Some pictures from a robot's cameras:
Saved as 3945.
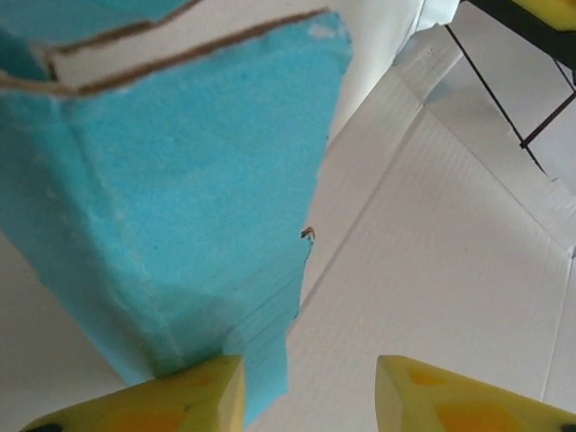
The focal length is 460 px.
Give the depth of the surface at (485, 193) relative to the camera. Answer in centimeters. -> 25.0
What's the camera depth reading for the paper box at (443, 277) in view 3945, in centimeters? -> 21.6
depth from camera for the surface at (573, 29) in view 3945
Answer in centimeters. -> 10.5
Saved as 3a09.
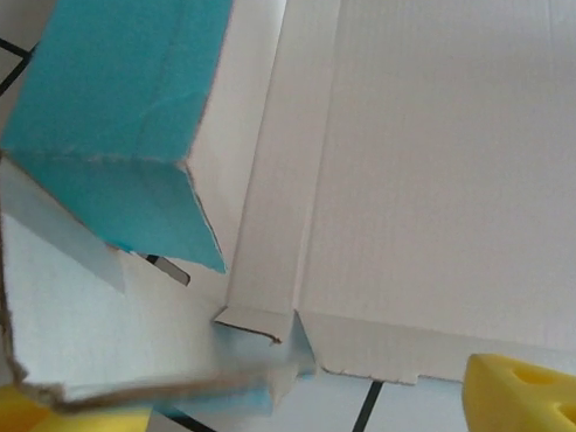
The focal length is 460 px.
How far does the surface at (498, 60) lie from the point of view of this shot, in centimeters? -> 22.6
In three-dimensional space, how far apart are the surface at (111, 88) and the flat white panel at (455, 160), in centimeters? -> 17.3
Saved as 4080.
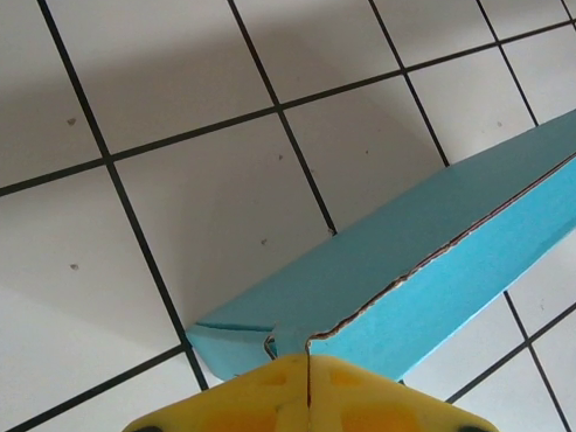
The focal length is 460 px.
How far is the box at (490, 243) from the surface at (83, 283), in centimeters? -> 17.7
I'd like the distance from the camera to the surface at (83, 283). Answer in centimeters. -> 21.8
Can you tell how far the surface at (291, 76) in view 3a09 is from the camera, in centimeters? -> 21.6
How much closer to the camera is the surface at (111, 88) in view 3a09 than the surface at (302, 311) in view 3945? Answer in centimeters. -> 11.0
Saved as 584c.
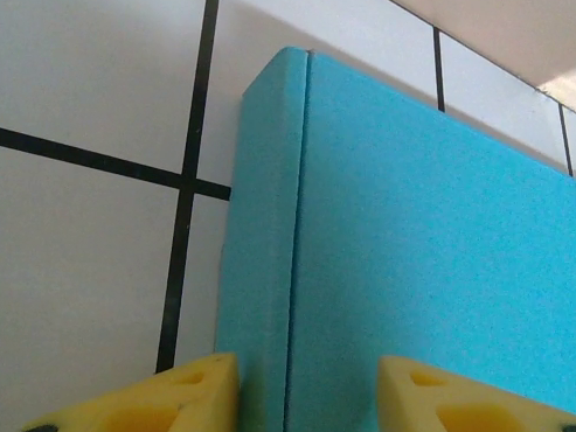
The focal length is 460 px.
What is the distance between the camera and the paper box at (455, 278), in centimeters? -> 11.6
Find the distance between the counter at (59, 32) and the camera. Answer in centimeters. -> 10.8
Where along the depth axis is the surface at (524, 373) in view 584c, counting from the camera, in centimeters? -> 12.5
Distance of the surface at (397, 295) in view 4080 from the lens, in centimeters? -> 11.9
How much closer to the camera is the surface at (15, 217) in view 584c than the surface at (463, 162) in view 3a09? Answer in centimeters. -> 11.1
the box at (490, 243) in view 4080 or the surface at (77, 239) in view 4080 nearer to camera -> box at (490, 243) in view 4080
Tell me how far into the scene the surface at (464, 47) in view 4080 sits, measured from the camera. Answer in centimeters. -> 33.7
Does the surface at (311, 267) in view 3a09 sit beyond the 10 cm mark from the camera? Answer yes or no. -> yes
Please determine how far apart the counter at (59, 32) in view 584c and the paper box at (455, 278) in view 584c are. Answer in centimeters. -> 11.3
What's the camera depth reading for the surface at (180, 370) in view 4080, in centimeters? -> 22.5
